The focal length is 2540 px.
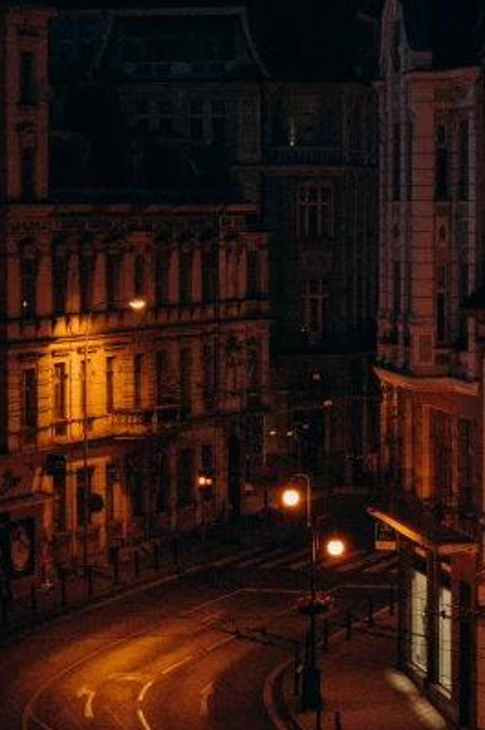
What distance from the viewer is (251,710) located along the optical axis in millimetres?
67240

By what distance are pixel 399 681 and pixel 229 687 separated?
5223 mm

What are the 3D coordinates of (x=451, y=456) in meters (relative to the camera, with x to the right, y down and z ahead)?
(5.60, 2.46, 68.04)

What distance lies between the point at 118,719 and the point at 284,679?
764cm

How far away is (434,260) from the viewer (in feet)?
223

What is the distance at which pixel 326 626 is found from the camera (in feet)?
258

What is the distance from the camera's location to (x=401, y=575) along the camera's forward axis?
245 feet

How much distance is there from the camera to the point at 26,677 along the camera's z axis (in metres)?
71.3

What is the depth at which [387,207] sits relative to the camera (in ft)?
238

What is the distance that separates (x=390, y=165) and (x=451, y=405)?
27.1 ft

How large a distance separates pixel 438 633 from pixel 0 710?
39.7 feet

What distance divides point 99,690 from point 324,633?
1031 cm

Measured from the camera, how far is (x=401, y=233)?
229ft

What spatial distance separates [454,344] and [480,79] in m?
7.08

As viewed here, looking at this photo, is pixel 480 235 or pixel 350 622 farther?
pixel 350 622

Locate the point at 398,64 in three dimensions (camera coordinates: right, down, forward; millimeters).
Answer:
(4328, -8350, 70559)

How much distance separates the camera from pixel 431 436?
229 feet

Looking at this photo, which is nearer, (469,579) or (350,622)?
(469,579)

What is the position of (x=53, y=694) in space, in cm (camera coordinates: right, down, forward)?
(-510, 892, 6869)

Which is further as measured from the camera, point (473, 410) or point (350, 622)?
point (350, 622)

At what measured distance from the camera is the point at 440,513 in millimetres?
67356
